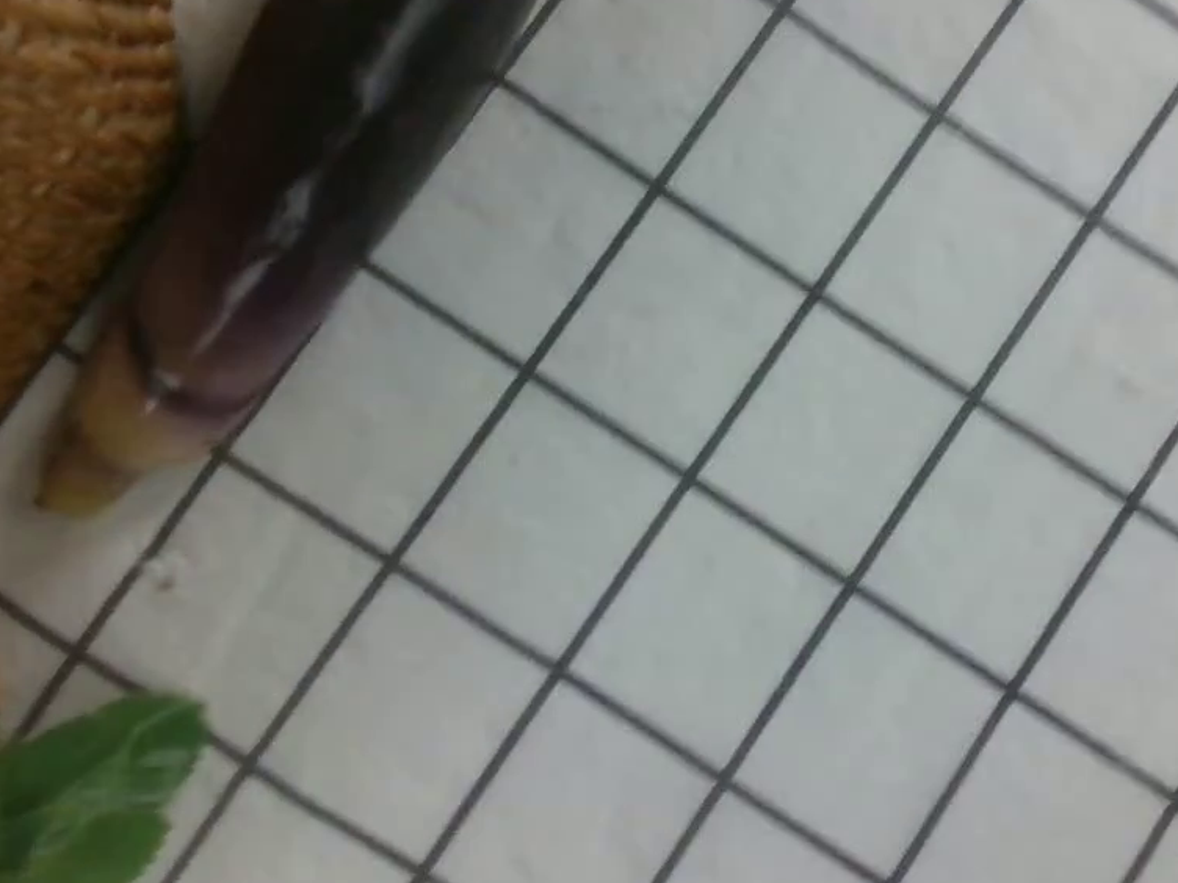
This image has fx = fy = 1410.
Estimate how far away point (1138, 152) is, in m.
0.303
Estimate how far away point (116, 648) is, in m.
0.280
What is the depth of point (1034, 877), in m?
0.283
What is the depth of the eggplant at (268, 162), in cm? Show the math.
Physical span: about 3.9 cm
Edges: (201, 128), (392, 226)
Span in pixels = sqrt((392 - 201)^2 + (226 - 128)^2) = 215 px
Distance = focal length * physical span / span in pixels = 1410 * 3.9 / 215 = 25.6 cm
